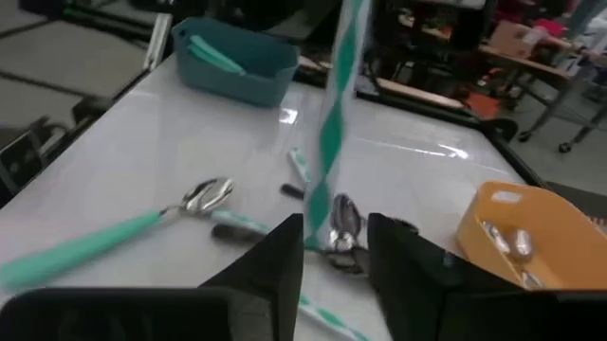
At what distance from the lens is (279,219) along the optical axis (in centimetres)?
33.6

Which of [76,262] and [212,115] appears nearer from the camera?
[76,262]

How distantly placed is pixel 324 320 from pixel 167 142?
28.0cm

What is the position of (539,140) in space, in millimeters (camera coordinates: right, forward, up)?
(2584, 3351, 346)

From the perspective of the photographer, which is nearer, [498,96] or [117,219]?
[117,219]

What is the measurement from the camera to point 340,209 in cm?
35.3

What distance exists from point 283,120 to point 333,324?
0.335m

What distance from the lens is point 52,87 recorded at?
5.780ft

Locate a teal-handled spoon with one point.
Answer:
(334, 123)

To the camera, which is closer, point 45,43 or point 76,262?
point 76,262

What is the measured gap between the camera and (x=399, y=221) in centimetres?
37.2

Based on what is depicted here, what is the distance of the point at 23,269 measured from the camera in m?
0.211

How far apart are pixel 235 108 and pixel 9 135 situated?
0.281 m

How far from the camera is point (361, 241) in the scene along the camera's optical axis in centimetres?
34.4

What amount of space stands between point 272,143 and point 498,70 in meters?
3.256

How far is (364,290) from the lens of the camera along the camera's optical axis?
294 millimetres

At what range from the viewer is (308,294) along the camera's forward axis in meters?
0.275

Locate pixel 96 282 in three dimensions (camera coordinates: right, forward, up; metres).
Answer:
(-0.160, 0.231, -0.085)
